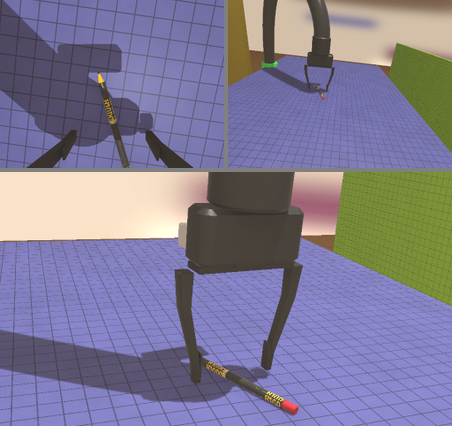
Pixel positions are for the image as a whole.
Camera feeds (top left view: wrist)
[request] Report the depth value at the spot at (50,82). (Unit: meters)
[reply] It's 0.118 m away.
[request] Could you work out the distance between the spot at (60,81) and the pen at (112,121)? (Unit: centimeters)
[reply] Roughly 7.1 cm in a straight line.
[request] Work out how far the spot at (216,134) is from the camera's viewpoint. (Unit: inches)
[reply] Looks like 4.7 in.
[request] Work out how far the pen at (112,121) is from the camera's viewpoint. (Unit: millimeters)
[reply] Approximately 112 mm.
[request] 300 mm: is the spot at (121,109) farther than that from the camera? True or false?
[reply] False.
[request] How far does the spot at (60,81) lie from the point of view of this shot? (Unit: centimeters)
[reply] Close to 11.8 cm.
